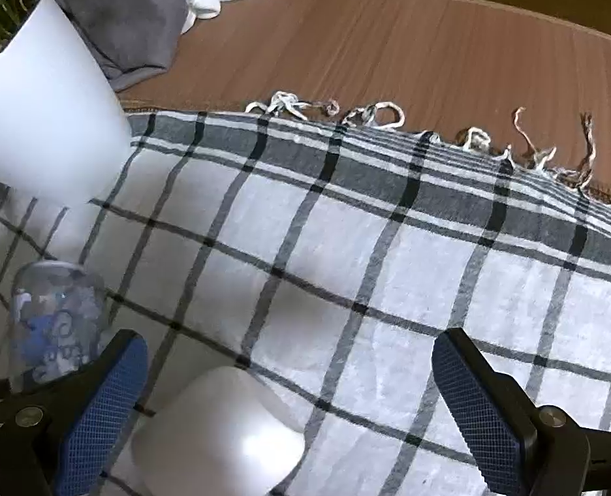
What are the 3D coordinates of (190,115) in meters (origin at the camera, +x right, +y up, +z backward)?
(-0.092, 0.105, -0.299)

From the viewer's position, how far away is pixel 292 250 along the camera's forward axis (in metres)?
0.245

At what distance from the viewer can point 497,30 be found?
0.923 feet

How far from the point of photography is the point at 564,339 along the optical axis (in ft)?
0.612

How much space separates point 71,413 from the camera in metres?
0.071

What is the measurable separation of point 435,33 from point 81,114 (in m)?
0.292

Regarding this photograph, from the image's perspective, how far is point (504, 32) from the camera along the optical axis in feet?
0.914

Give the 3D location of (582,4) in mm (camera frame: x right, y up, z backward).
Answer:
(251, 209, -245)

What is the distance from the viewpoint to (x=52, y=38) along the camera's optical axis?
20.1 cm

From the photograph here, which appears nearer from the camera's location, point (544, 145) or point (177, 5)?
point (544, 145)

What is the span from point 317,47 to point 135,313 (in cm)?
26.1

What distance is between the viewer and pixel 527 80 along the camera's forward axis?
256 mm

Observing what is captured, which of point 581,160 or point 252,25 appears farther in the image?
point 252,25

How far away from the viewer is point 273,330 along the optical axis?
229 millimetres

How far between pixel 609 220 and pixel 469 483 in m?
0.176

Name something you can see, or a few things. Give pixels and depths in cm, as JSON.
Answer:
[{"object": "wooden desk", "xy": [414, 49], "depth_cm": 29.2}, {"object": "checked cloth", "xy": [349, 271], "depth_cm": 23.2}, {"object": "cup", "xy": [59, 324], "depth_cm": 20.0}, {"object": "pot", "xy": [36, 128], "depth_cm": 21.8}]

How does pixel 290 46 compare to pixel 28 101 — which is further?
pixel 290 46

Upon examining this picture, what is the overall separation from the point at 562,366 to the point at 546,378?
1.2 cm
